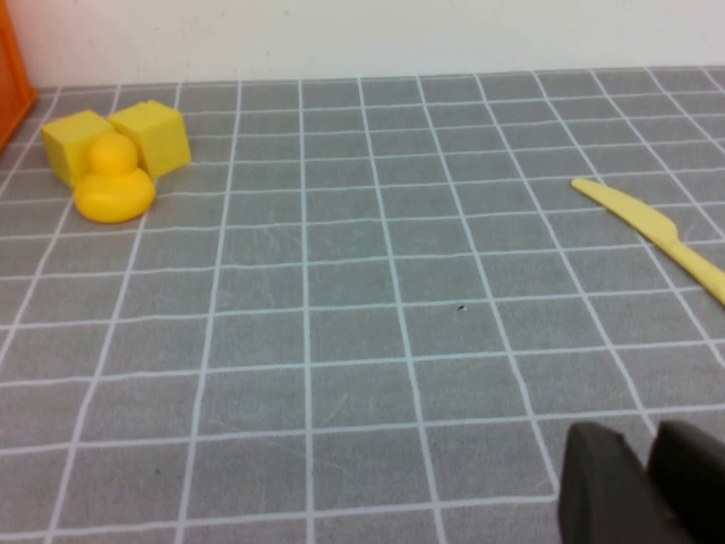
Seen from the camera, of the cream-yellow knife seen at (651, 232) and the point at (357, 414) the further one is the cream-yellow knife seen at (651, 232).
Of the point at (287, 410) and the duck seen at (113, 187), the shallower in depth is the point at (287, 410).
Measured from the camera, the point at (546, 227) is 439mm away.
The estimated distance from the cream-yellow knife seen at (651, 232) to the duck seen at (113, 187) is 334mm.
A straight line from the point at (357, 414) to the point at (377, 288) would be 92mm long.
